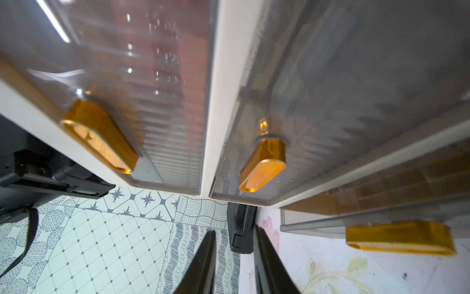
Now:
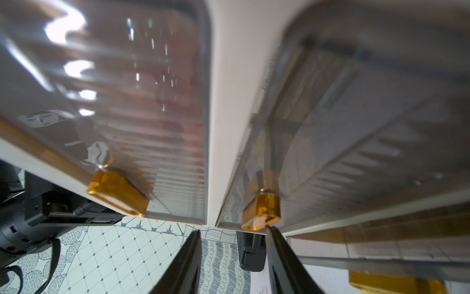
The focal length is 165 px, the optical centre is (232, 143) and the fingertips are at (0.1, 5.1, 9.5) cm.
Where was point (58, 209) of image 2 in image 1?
[35, 171]
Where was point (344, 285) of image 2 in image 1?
[334, 254]
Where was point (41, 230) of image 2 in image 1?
[15, 197]
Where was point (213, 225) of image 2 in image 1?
[207, 196]
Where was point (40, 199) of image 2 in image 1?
[11, 158]
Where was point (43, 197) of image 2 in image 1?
[15, 156]
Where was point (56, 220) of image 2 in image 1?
[32, 183]
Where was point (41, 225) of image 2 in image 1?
[15, 188]
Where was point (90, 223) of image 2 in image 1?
[72, 192]
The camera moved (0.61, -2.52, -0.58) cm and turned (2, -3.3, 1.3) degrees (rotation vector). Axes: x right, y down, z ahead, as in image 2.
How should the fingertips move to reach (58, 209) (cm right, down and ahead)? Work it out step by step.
In image 1: (35, 171)
Lens distortion: small, but non-square pixels can throw off triangulation
Depth by eye ≈ 14.4 cm
Right of the camera ≈ -15.2 cm
Down from the camera ≈ 5.4 cm
From the fingertips = (right, down, depth) - fingertips = (-15.2, 5.4, 14.4) - (0.1, 5.1, 9.5) = (-15.3, 0.3, 4.9) cm
Between the fingers? no
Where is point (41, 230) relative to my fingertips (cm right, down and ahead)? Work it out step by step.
In image 1: (15, 197)
Lens distortion: small, but non-square pixels can throw off triangulation
Depth by eye ≈ 15.5 cm
Right of the camera ≈ -18.0 cm
Down from the camera ≈ 7.7 cm
From the fingertips = (right, down, depth) - fingertips = (-18.0, 7.7, 15.5) - (0.1, 5.1, 9.5) = (-18.1, 2.6, 6.0) cm
Between the fingers? no
